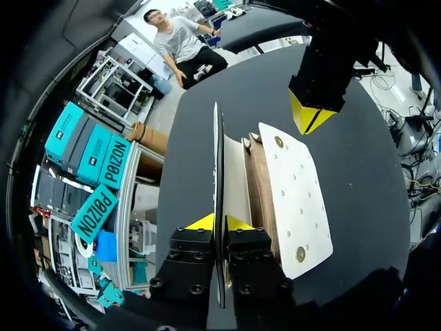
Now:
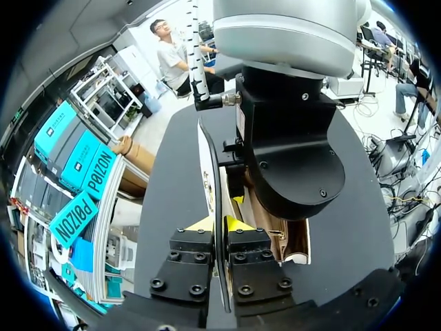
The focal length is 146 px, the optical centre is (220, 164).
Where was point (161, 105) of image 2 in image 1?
[172, 86]
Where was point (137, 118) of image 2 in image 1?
[149, 101]
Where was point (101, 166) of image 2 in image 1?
[116, 156]
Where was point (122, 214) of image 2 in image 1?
[143, 199]
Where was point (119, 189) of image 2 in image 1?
[137, 175]
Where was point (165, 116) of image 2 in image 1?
[177, 94]
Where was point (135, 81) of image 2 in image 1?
[141, 67]
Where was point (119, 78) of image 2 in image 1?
[124, 67]
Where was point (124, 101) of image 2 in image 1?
[133, 87]
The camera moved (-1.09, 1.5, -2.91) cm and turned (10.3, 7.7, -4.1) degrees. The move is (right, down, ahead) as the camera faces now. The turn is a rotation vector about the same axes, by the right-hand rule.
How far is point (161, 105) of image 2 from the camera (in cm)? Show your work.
Same point in image 1: (172, 86)
Lens distortion: too large to triangulate
Depth by eye ≈ 332.0 cm
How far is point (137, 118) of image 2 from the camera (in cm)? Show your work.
Same point in image 1: (149, 101)
Lens distortion: too large to triangulate
Depth by eye ≈ 318.9 cm
